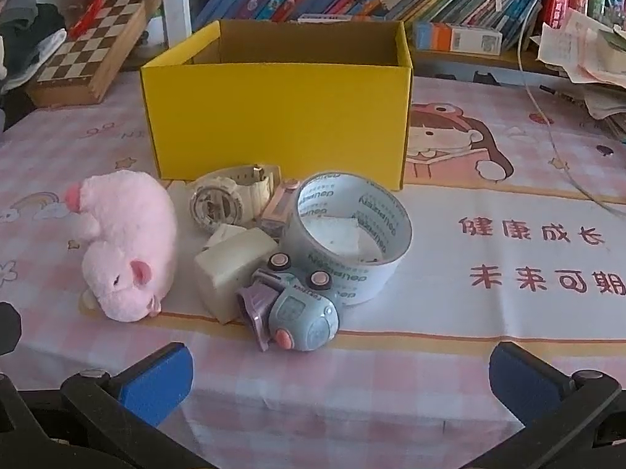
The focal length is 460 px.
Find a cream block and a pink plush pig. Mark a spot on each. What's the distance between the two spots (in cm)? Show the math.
Cream block: at (231, 270), depth ≈ 27.6 cm
Pink plush pig: at (129, 245), depth ≈ 26.9 cm
Gap in the image plane ≈ 6.7 cm
Depth gap = 27.6 - 26.9 = 0.7 cm
Straight-line distance = √(gap in the image plane² + depth gap²) = √(6.7² + 0.7²) = 6.7 cm
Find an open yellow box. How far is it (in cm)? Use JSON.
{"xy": [280, 116], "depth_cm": 38.2}
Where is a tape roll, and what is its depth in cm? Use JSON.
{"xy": [355, 233], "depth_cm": 32.5}
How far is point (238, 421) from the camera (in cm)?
26.0
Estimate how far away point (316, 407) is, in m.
0.246
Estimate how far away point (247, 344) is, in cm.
27.9
